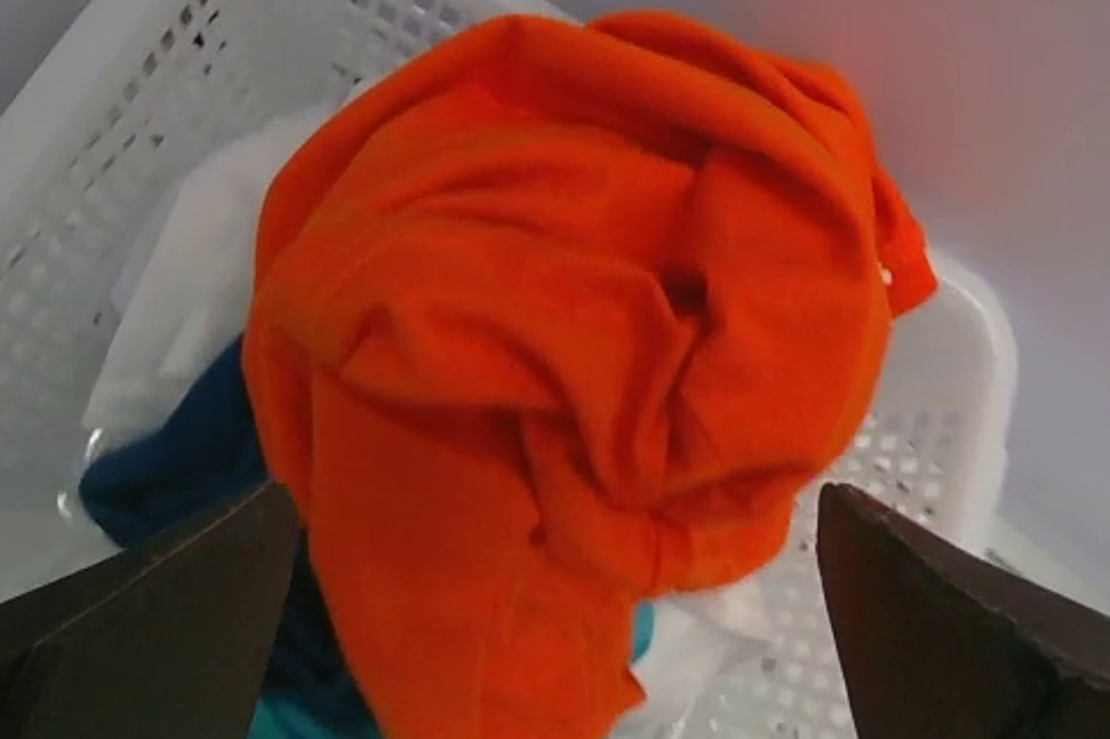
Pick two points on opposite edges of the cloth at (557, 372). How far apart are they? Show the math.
Physical size ≈ 17.8 cm
Endpoints: (302, 147), (766, 558)
Apparent size = sqrt((766 - 302)^2 + (558 - 147)^2) = 620 px
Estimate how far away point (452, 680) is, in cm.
21.7
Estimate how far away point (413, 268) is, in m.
0.185
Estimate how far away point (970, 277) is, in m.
0.338
